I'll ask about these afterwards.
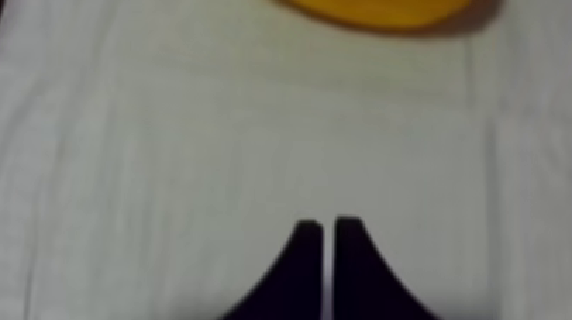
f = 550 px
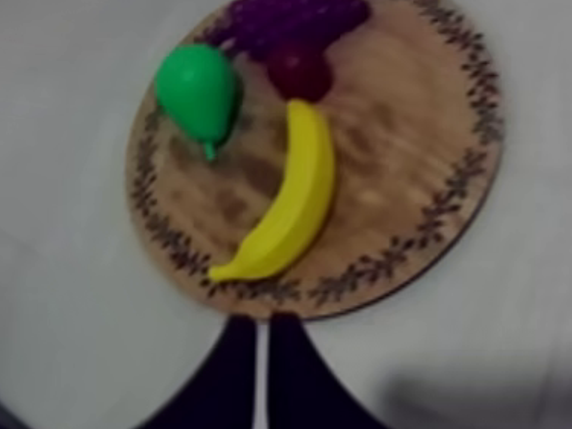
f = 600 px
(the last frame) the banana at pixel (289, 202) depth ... 0.383 metres
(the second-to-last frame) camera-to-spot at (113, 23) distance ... 0.311 metres
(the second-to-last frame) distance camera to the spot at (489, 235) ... 0.267 metres
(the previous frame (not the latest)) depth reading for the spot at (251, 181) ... 0.277 metres
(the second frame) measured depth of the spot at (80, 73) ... 0.574 metres
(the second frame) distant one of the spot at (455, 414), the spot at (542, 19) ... the spot at (542, 19)
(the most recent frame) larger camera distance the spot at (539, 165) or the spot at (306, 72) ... the spot at (306, 72)
